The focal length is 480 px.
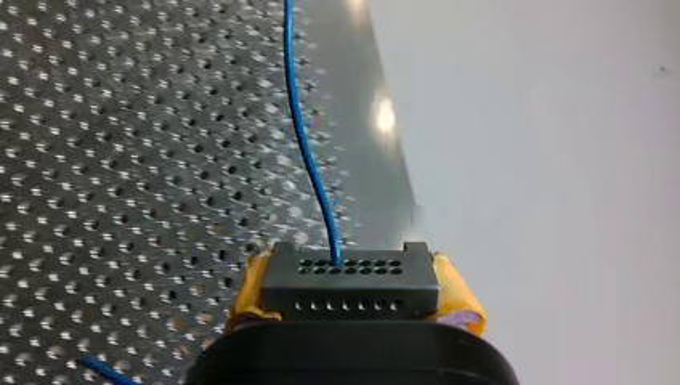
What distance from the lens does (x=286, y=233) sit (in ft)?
1.162

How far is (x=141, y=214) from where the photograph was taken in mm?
342

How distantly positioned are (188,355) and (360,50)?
0.258 meters

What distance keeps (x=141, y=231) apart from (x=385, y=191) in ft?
0.590

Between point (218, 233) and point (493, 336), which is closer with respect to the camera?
point (218, 233)

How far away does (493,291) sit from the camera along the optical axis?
384 mm

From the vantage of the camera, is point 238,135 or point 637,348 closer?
point 238,135

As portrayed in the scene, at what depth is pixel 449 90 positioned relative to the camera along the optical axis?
0.388 metres

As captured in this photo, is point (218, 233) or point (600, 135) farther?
point (600, 135)

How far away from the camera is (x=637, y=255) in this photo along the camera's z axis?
1.302 ft

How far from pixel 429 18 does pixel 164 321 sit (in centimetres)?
30.7

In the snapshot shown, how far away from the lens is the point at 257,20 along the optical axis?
366mm

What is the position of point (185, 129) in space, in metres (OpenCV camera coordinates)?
(-0.114, -0.056, 0.351)

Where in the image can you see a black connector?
(350, 289)

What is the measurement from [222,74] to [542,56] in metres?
0.260

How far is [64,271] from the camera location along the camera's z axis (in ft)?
1.091

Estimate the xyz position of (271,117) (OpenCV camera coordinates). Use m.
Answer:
(-0.052, -0.066, 0.360)

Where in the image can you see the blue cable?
(310, 161)

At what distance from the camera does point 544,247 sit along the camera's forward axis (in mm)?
391
